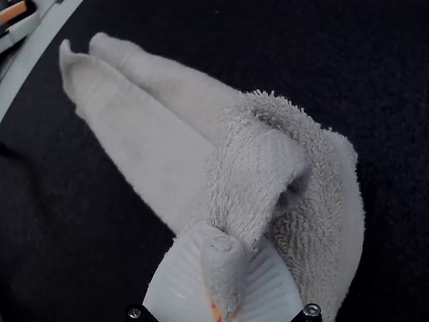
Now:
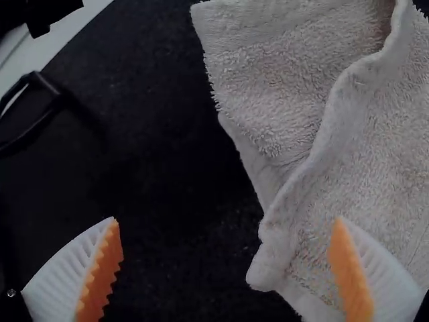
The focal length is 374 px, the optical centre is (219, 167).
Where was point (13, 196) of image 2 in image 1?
out of view
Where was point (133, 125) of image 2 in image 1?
[41, 142]
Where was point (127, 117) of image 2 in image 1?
[38, 140]
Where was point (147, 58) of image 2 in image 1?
[44, 106]
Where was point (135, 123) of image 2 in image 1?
[43, 140]
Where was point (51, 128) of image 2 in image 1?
[1, 172]
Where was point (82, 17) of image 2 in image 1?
[6, 103]
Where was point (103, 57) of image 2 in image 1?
[22, 119]
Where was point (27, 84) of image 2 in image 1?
out of view
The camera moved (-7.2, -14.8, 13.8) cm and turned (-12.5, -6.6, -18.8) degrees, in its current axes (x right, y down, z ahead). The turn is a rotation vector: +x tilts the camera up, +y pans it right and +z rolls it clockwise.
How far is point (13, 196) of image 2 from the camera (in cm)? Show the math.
Same point in image 1: out of view, so can't triangulate
Estimated depth ≈ 33.1 cm
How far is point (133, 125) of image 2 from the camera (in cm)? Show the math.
Same point in image 1: (41, 142)
Lens distortion: too large to triangulate
Estimated depth ≈ 26.7 cm
